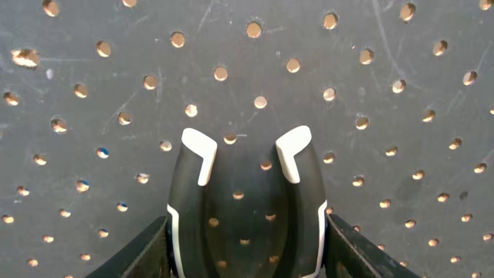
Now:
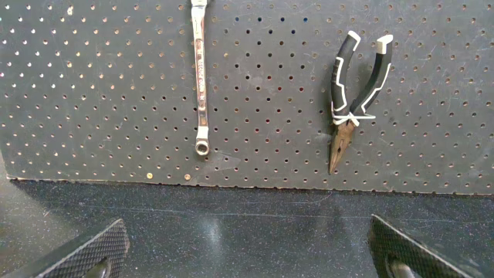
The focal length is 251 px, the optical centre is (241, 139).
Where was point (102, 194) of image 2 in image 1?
out of view
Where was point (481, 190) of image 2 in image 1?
out of view
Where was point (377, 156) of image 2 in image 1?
out of view
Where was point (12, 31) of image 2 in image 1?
out of view
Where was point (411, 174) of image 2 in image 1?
out of view
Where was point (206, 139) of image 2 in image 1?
out of view
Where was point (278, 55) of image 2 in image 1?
out of view
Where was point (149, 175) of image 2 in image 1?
out of view
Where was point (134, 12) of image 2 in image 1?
out of view
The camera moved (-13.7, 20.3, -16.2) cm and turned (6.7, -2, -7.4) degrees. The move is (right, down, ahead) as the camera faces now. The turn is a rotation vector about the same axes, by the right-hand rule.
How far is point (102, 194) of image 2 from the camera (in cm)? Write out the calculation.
Same point in image 1: out of view, so can't triangulate
Depth ≈ 32.7 cm
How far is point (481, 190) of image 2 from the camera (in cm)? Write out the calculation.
Same point in image 1: out of view, so can't triangulate
Depth ≈ 31.9 cm
